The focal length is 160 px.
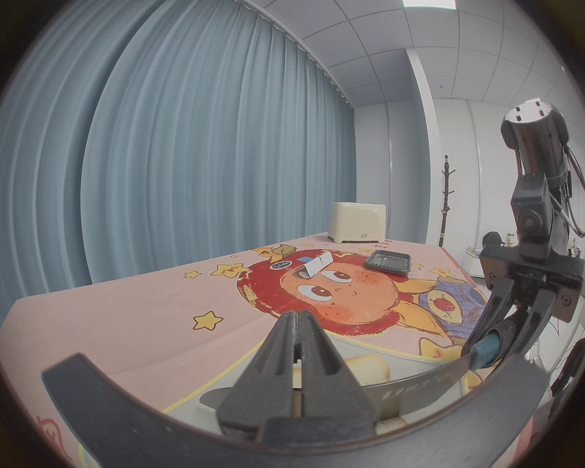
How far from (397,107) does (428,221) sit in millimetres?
2313

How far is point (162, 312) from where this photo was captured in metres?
0.159

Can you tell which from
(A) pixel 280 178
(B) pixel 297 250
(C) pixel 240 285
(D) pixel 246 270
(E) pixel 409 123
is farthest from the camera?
(E) pixel 409 123

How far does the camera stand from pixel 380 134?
92.06 inches

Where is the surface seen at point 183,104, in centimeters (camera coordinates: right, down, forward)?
(-55.9, -65.4, 56.5)

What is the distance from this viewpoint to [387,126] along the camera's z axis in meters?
2.235

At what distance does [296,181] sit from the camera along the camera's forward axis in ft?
4.318

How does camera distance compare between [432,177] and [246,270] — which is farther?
[432,177]

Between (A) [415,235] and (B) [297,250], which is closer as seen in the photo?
(B) [297,250]

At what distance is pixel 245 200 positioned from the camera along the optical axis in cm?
98.3

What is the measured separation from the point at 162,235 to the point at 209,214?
0.272 meters

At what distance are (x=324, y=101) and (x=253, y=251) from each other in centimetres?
209.7

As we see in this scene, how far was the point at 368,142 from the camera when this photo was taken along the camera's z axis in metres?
2.500

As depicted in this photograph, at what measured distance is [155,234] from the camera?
62.2 cm

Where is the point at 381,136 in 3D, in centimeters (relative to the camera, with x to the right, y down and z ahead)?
(158.2, -171.2, 234.2)

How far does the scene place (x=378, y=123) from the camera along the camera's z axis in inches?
91.32

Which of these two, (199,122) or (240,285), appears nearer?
(240,285)

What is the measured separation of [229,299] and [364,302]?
20.1 centimetres

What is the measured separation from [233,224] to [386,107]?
3294 mm

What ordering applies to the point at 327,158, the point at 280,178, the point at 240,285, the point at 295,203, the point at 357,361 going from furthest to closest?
1. the point at 327,158
2. the point at 295,203
3. the point at 280,178
4. the point at 240,285
5. the point at 357,361

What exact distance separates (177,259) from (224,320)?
0.740m

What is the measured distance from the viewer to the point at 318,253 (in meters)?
0.455

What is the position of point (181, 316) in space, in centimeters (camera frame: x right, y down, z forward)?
(-14.3, 10.8, 16.0)
